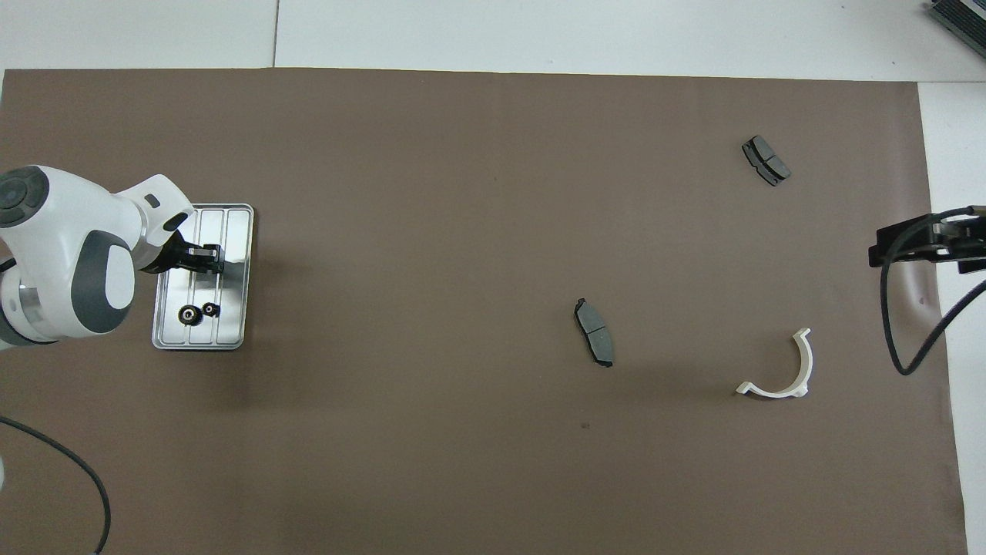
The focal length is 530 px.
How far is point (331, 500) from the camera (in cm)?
82.6
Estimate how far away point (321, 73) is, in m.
0.926
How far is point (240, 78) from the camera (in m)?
0.929
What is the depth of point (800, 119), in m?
0.928
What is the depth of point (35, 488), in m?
0.820
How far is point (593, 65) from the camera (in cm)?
93.9
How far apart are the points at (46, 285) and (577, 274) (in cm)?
68.9
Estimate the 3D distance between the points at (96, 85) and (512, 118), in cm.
73.5
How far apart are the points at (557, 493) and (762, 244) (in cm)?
53.4
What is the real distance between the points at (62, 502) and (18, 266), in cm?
50.0
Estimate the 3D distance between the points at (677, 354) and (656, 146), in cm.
36.1
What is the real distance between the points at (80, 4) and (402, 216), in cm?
71.4
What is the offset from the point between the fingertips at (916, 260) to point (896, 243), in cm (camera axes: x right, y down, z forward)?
-6.0, -1.3, -5.1
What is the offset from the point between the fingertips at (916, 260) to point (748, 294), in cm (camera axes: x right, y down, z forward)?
-0.9, 4.7, 33.9
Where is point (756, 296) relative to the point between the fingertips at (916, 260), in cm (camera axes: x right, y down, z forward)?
0.6, 4.9, 34.1
